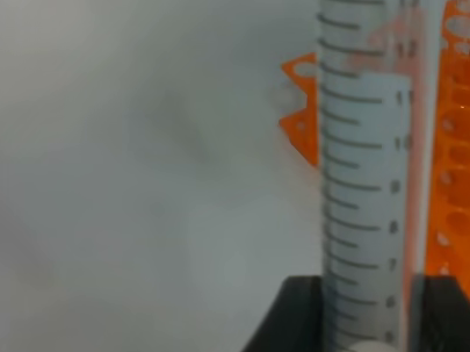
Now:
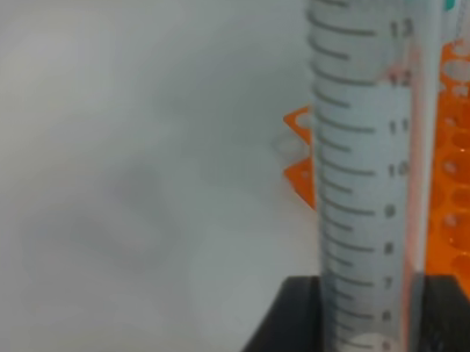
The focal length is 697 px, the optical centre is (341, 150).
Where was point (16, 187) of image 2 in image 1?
[4, 123]
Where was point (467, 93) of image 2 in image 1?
[469, 51]
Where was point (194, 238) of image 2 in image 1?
[185, 183]
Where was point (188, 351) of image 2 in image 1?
[175, 294]
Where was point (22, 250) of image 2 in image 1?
[9, 186]
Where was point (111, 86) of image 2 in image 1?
[105, 26]
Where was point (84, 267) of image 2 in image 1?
[71, 206]
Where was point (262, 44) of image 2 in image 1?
out of view
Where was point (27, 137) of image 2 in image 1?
[16, 73]
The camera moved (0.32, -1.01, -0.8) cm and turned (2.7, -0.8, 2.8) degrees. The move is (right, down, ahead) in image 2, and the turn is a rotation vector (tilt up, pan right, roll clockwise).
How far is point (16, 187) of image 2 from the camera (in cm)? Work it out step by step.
Same point in image 1: (4, 123)
Lens distortion: too large to triangulate
Depth ≈ 46.4 cm
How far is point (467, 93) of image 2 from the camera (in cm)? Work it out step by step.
Same point in image 1: (469, 51)
Lens distortion: small
With the camera's turn undone = (469, 51) rotated by (-2.7, 0.8, -2.8) degrees = (474, 78)
Shift in y = 78 - 93 = -15 px
Pixels from centre = 78 - 150 = -72 px
Depth = (focal length × move down - pixels from centre × move ahead) / shift = (697 × (-1.01) - (-72) × (-0.8)) / (-15) = (-703.97 - 57.6) / (-15) = -761.57 / (-15) = 50.8 cm
